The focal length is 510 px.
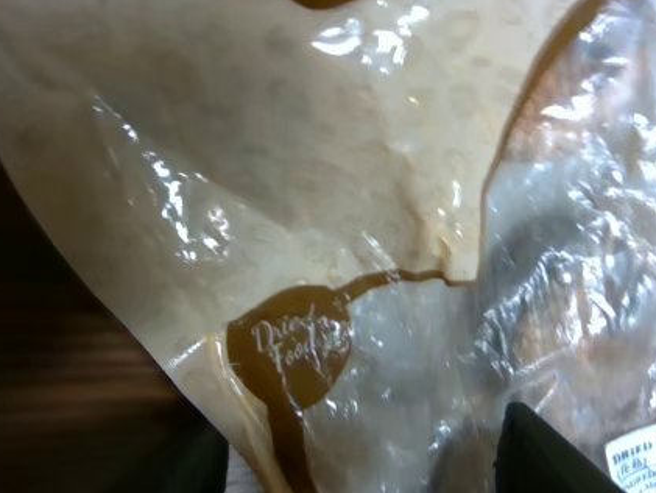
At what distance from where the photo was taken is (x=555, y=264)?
0.382ft

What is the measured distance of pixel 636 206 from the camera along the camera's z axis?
0.124 m

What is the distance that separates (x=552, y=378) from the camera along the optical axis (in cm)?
11.4

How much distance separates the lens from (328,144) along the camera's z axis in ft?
0.314

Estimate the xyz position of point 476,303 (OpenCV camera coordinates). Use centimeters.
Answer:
(3.3, 1.3, 11.0)

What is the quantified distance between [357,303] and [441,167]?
3.4cm

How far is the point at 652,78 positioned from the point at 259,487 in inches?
5.17

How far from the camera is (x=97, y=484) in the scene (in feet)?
0.310

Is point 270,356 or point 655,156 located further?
point 655,156

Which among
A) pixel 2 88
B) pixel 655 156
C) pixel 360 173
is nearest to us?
pixel 2 88

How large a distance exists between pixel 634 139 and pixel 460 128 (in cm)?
5.0

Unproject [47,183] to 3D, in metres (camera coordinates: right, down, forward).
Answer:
(-0.045, -0.010, 0.083)

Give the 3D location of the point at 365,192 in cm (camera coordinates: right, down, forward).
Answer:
(0.7, -1.1, 10.0)

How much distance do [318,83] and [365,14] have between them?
0.64 inches

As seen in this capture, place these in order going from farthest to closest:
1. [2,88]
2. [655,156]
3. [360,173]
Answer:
[655,156] > [360,173] > [2,88]

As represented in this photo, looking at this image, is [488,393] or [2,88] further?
[488,393]

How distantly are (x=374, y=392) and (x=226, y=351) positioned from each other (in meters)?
0.029

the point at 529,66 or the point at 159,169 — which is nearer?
the point at 159,169

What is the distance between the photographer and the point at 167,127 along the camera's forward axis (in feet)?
0.288

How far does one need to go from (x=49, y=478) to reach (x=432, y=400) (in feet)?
0.235

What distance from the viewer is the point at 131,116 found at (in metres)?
0.086

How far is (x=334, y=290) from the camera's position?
0.312 ft

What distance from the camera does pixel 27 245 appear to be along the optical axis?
3.30 inches
